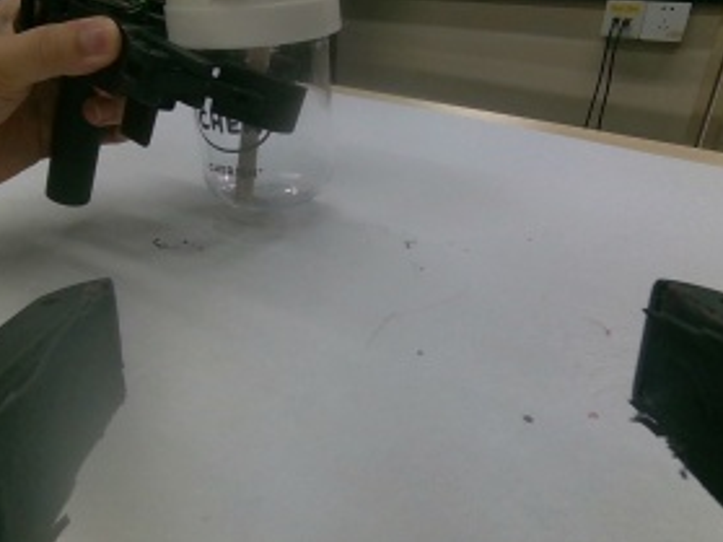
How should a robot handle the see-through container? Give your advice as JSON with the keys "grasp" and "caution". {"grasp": "close the jaws around the sides of the body and keep it upright", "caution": "use gentle force so the clear walls are not crushed or cracked"}
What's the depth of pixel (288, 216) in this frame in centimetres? Roughly 31.9 centimetres from the viewpoint.
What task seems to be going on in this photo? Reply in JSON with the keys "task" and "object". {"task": "holding a container with a hand-held black gripper tool above a table", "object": "clear jar with a white lid"}
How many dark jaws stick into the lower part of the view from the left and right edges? Two jaws
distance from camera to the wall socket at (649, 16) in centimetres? 130.3 centimetres, roughly.
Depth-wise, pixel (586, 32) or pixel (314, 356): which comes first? Pixel (314, 356) is closer.
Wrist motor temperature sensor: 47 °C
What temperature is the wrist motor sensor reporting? 47 °C
